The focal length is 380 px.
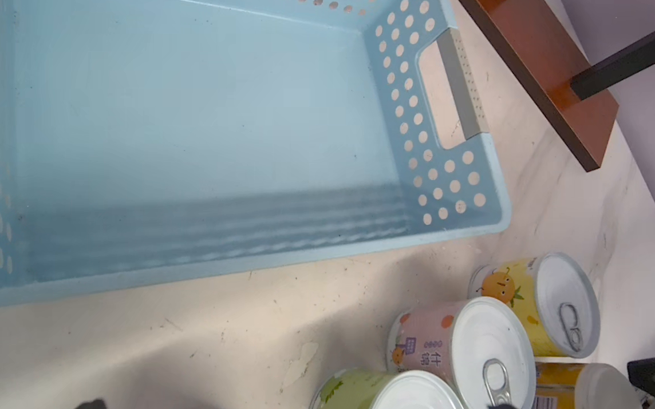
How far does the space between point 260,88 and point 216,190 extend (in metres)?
0.087

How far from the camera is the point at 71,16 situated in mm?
231

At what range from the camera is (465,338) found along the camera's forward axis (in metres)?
0.246

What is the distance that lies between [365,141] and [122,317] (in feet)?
0.721

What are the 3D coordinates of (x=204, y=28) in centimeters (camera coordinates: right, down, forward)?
(-9.2, -12.1, 28.0)

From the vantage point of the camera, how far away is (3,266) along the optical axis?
0.159 m

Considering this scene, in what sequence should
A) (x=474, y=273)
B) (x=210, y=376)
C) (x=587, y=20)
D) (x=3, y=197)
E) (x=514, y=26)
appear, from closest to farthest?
(x=3, y=197) → (x=210, y=376) → (x=474, y=273) → (x=514, y=26) → (x=587, y=20)

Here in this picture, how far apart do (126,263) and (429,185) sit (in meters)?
0.221

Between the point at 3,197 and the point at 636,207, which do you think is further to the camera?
the point at 636,207

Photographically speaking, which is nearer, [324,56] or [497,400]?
[497,400]

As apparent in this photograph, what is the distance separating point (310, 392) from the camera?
9.76 inches

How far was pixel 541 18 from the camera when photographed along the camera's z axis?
1.785ft

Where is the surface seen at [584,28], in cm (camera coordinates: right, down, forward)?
(39.6, -25.6, 63.3)

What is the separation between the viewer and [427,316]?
0.270 m

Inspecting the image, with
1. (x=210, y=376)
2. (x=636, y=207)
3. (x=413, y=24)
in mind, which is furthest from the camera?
(x=636, y=207)

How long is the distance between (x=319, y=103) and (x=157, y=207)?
15.3cm

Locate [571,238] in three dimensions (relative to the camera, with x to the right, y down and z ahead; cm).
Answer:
(27.2, 3.6, 45.6)

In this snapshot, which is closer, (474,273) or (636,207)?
(474,273)

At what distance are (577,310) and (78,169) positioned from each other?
36.6 centimetres

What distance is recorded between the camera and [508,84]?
19.03 inches

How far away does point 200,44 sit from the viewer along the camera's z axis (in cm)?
27.4

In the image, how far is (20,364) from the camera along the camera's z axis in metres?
0.176

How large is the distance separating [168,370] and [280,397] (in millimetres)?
70
